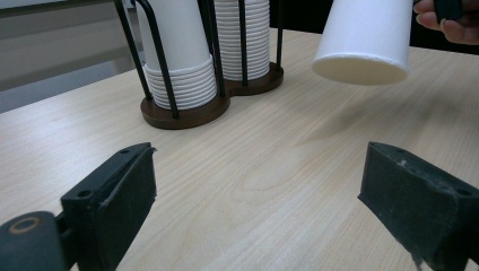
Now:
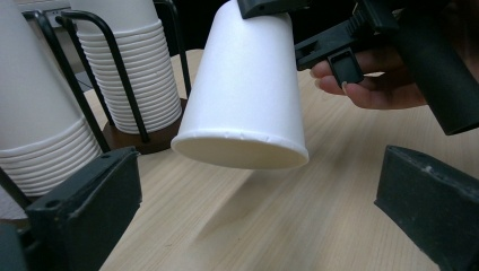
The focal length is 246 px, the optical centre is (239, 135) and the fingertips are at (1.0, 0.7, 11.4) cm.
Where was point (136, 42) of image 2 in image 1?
[253, 4]
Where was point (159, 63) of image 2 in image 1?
[263, 24]
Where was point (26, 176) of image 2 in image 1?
[179, 92]
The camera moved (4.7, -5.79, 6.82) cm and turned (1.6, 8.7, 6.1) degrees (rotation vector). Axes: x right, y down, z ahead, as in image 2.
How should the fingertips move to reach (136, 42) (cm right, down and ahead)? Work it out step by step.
Match in image 1: (253, 4)
Lens distortion: small
Corrected for the turn = (253, 4) rotated by (-1.6, -8.7, -6.1) degrees = (202, 13)
Parallax in x = 202 - 136 = 66 px
Pixels from centre = 202 - 239 = -37 px
Depth = (focal length * move right - pixels from centre * move ahead) / parallax = (246 * 4.7 - (-37) * 6.82) / 66 = (1156.2 - (-252.34)) / 66 = 1408.54 / 66 = 21.3 cm
Right of the camera: about -9.1 cm
Down from the camera: about -8.2 cm
From the fingertips = (right, down, depth) - fingertips = (-9.1, -8.2, 21.3) - (1.0, 0.7, 11.4) = (-10.1, -8.9, 9.9) cm
Would closing now pinch that exact spot? no
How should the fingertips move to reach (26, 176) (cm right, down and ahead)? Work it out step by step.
Match in image 1: (179, 92)
Lens distortion: small
Corrected for the turn = (179, 92) rotated by (-1.6, -8.7, -6.1) degrees = (134, 106)
Parallax in x = 134 - 26 = 108 px
Pixels from centre = 134 - 239 = -105 px
Depth = (focal length * move right - pixels from centre * move ahead) / parallax = (246 * 4.7 - (-105) * 6.82) / 108 = (1156.2 - (-716.1)) / 108 = 1872.3 / 108 = 17.3 cm
Right of the camera: about -15.2 cm
Down from the camera: about 2.9 cm
From the fingertips = (right, down, depth) - fingertips = (-15.2, 2.9, 17.3) - (1.0, 0.7, 11.4) = (-16.2, 2.2, 5.9) cm
Would closing now pinch that exact spot? no
